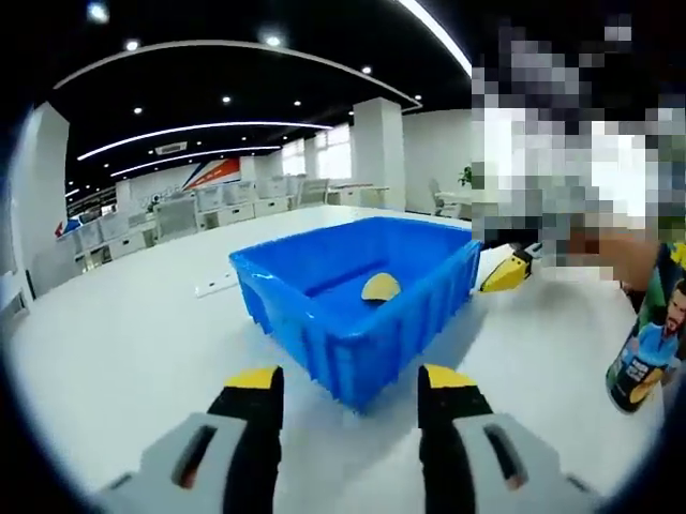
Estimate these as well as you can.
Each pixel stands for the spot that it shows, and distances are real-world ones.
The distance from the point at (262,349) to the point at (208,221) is 2.18 meters.
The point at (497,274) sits 0.19 meters from the camera.
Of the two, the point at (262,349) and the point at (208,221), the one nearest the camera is the point at (262,349).
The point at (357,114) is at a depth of 3.82 meters.
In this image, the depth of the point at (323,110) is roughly 4.22 meters.
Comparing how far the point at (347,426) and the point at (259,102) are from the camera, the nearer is the point at (347,426).
